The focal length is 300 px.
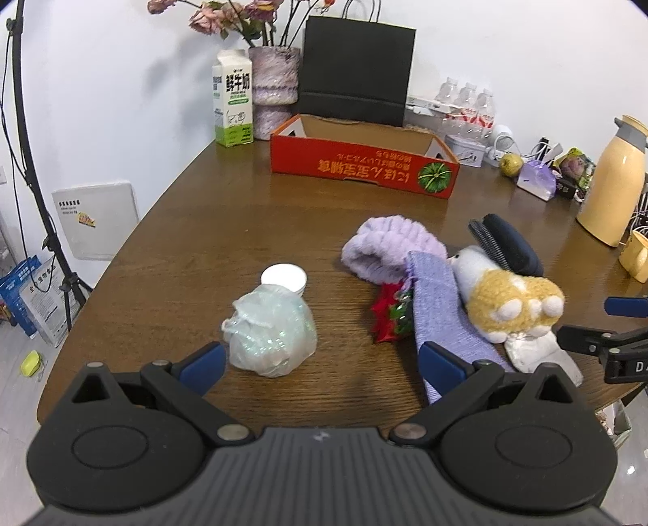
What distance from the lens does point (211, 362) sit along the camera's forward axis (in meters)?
0.118

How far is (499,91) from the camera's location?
26.68 inches

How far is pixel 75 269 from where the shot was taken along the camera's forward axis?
1.025 metres

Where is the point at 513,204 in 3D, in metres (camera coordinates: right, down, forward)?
(0.401, -0.138, 0.535)

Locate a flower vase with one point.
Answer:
(276, 87)

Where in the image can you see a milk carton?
(233, 103)

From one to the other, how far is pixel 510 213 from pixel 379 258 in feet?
1.252

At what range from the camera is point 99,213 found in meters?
0.869

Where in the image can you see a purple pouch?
(442, 308)

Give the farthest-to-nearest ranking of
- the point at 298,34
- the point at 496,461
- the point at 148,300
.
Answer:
the point at 298,34
the point at 148,300
the point at 496,461

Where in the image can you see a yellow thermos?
(618, 182)

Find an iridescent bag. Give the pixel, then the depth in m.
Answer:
(269, 334), 0.179 m

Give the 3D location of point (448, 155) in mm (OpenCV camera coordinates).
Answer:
(237, -214, 505)

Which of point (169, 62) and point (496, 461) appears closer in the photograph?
point (496, 461)

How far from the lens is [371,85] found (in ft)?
1.972

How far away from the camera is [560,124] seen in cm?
71.4

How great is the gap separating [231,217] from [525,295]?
35.0 centimetres

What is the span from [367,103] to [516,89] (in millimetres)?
522

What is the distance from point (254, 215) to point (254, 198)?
2.02 inches

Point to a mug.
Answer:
(636, 257)

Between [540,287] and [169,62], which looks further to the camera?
[169,62]

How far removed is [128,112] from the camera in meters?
0.679

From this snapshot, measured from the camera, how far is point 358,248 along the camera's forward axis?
277 millimetres
